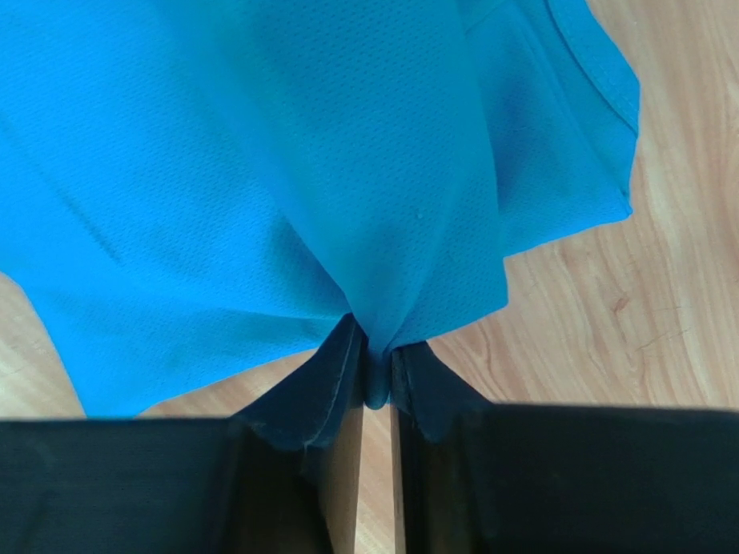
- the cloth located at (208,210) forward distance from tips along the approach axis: 3.8cm
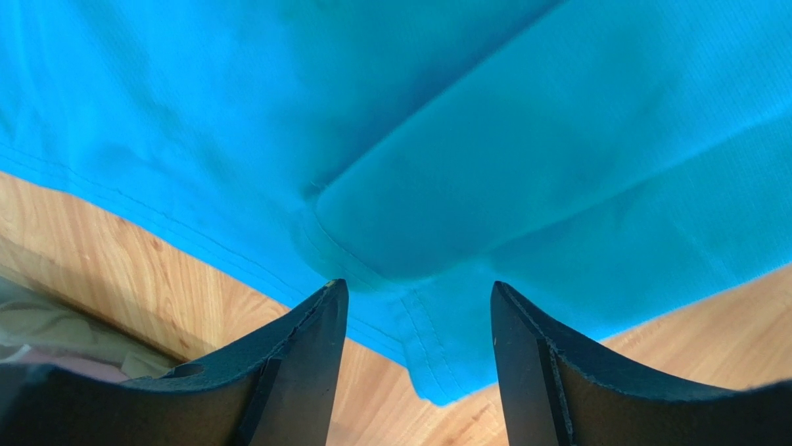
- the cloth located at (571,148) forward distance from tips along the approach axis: 1.5cm
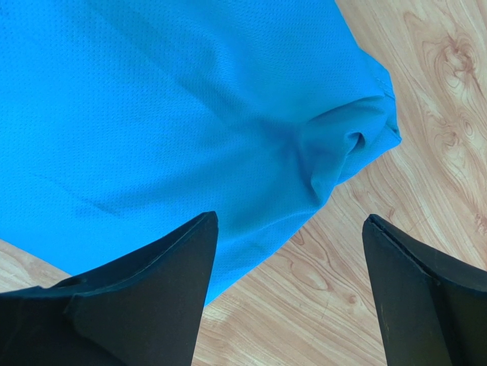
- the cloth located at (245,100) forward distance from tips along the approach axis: 8.1cm
